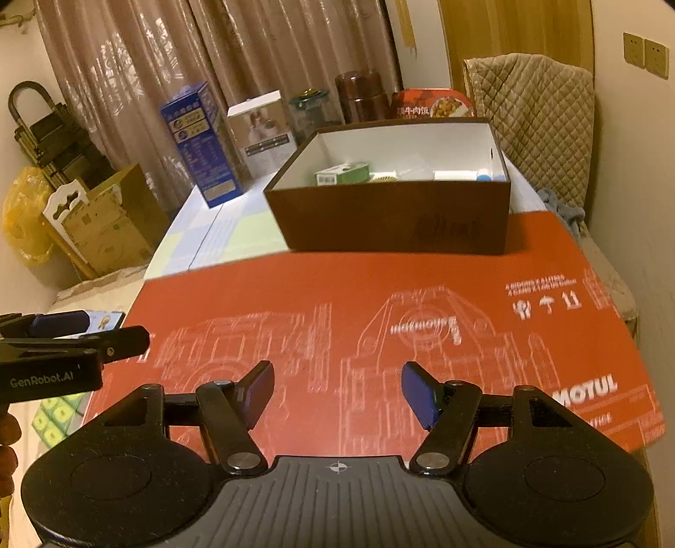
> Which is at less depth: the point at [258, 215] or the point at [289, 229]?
It looks like the point at [289, 229] is nearer.
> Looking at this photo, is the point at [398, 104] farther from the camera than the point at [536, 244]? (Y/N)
Y
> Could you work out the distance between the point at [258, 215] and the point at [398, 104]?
Looks like 42.7 cm.
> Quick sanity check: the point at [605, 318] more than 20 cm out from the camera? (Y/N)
Y
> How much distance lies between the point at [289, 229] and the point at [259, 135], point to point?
They're about 34.9 cm apart.
